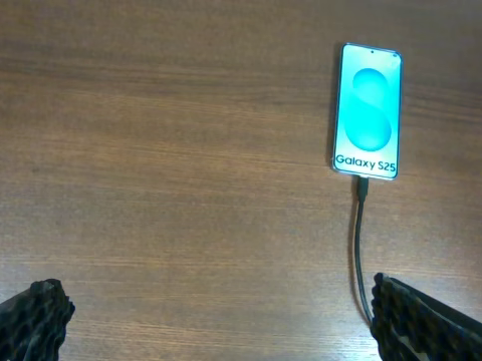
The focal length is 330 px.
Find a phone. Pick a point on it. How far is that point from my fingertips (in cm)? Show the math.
Where the fingertips would meet: at (220, 295), depth ≈ 9.5 cm
Phone: at (369, 99), depth ≈ 34.7 cm
Ahead = object depth - fingertip depth = 34.7 - 9.5 = 25.2 cm
Right of the fingertips ≈ 15.6 cm
Down from the fingertips ≈ -12.0 cm
Distance = sqrt(ahead^2 + right^2 + down^2) = sqrt(25.2^2 + 15.6^2 + (-12.0)^2) = 32.0 cm
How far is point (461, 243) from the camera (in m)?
0.337
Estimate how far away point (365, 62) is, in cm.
35.4
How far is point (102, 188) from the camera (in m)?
0.306
